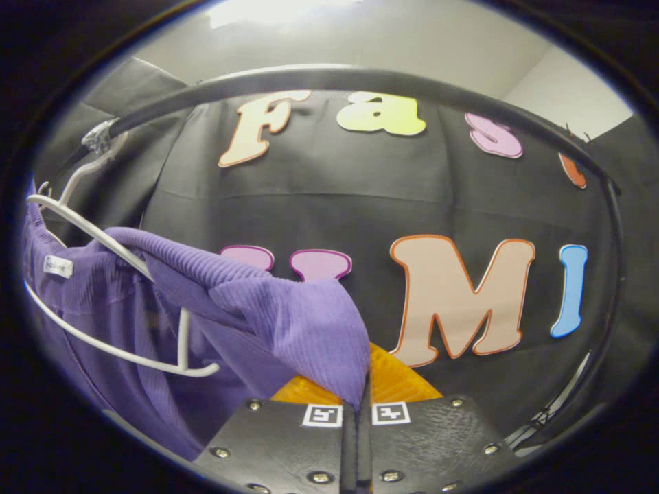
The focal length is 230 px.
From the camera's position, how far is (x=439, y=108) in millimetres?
483

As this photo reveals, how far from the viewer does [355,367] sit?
92mm

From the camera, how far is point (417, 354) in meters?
0.36

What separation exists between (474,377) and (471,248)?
0.33m

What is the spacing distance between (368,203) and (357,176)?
76 mm

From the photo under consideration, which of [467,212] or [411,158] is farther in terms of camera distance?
[411,158]

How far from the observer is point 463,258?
0.37 meters

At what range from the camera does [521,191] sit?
0.38 m

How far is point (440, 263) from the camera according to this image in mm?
363

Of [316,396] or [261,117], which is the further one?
[261,117]

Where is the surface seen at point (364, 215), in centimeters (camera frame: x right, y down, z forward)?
(6.8, -6.9, 42.0)

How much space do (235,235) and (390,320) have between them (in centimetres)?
39.3

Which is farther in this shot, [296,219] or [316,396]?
[296,219]

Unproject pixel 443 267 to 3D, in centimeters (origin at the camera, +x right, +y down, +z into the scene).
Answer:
(20.8, 4.3, 36.2)

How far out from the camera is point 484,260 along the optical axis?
1.179ft

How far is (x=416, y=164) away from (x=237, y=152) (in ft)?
1.52

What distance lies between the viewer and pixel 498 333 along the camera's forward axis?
33.0 centimetres

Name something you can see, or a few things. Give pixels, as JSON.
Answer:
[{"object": "white hanger", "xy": [129, 355]}]
